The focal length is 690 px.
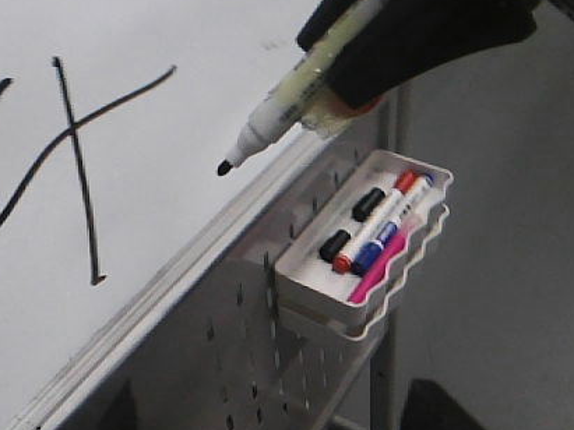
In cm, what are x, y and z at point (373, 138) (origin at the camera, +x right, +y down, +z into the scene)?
(8.5, -7.5, 68.3)

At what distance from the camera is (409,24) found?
241 millimetres

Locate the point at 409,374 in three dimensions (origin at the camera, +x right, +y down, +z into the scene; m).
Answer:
(0.238, 0.310, 1.337)

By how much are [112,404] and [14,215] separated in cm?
25.8

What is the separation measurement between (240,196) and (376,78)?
6.66 inches

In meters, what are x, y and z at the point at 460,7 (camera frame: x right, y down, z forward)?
(0.059, -0.071, 0.240)

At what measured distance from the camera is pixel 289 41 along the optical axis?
0.479 metres

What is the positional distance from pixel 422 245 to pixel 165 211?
316 millimetres

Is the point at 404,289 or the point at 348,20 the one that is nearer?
the point at 348,20

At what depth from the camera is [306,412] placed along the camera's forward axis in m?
0.739

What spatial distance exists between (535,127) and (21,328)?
1.830 meters

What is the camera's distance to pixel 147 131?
0.389m

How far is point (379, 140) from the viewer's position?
27.15 inches

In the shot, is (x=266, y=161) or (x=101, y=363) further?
(x=266, y=161)

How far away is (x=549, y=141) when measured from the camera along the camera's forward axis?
6.157 feet

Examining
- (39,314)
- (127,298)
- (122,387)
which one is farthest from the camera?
(127,298)

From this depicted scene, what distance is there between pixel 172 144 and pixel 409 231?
28.0 centimetres

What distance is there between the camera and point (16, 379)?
305 millimetres

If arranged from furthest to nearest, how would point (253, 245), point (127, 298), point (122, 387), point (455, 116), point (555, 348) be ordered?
1. point (455, 116)
2. point (555, 348)
3. point (253, 245)
4. point (127, 298)
5. point (122, 387)

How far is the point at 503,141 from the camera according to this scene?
189.0cm

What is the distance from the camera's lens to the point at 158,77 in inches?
16.00
